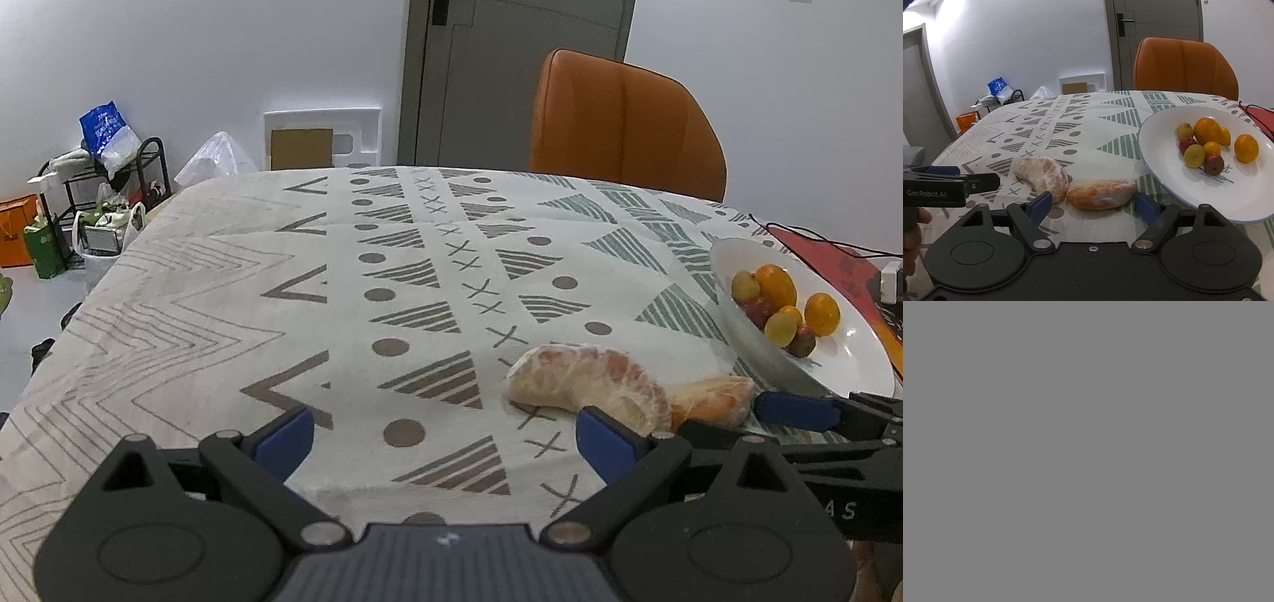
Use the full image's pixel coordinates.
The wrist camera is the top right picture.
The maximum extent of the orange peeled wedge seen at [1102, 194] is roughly 7 cm.
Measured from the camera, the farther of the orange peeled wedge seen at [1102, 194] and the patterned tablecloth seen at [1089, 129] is the patterned tablecloth.
